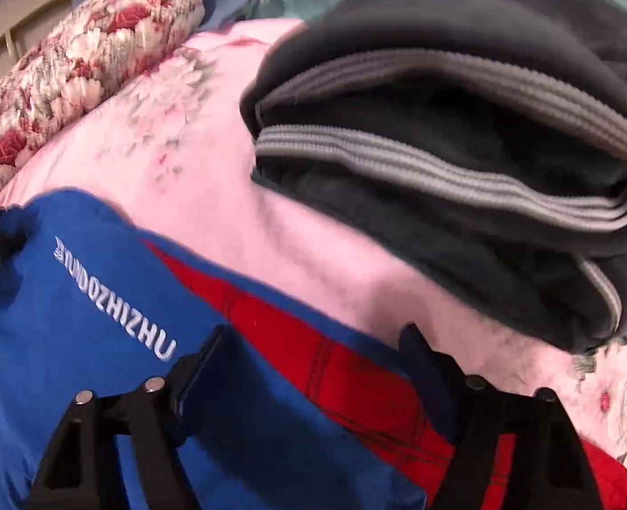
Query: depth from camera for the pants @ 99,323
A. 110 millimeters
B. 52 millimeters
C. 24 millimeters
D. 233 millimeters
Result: A. 110 millimeters
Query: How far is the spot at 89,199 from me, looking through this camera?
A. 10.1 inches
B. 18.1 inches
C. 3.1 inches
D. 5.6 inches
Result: D. 5.6 inches
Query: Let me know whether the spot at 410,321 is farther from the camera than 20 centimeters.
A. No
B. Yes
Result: A. No
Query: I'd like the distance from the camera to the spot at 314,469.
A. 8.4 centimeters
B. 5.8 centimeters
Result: A. 8.4 centimeters
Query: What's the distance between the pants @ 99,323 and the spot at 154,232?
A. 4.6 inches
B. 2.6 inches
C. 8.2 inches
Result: B. 2.6 inches
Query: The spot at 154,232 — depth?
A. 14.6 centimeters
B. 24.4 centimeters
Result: A. 14.6 centimeters
